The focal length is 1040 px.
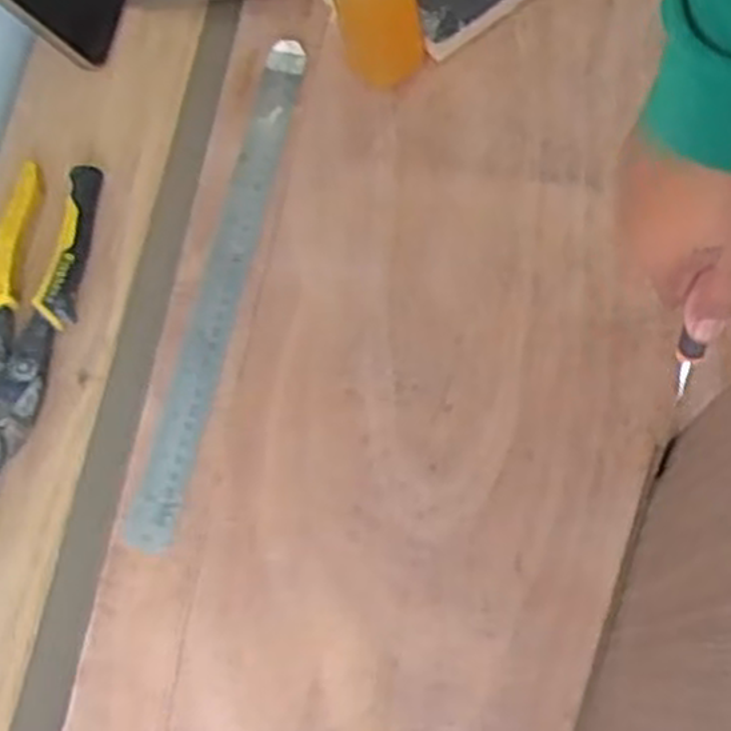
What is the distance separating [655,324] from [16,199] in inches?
16.27

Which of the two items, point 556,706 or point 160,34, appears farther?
point 160,34

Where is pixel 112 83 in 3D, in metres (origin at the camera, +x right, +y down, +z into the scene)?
(-0.175, -0.197, 0.728)

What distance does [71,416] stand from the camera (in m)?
0.665

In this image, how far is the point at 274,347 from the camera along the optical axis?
644 millimetres

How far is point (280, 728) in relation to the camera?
22.94 inches

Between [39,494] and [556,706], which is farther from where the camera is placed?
[39,494]

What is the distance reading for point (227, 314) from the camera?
0.657 m

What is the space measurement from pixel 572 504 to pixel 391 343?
14.6cm

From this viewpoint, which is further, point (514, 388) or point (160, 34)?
point (160, 34)

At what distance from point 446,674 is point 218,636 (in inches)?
5.05

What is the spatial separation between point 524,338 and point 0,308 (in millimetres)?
324

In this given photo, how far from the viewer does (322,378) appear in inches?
25.03

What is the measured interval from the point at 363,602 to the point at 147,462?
153 millimetres

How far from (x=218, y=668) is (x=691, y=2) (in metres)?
0.426

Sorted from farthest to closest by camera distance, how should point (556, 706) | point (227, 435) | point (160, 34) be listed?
point (160, 34) → point (227, 435) → point (556, 706)

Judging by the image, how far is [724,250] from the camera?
468mm

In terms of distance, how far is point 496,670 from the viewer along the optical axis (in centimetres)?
58.2

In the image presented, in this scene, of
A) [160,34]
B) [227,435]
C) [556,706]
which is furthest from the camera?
[160,34]

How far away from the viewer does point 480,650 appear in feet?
1.918

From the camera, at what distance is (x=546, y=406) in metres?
0.621

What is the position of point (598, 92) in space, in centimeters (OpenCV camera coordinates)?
(15.6, -18.3, 67.2)

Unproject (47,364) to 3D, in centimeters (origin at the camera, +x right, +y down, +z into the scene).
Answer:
(-19.3, -0.2, 65.7)
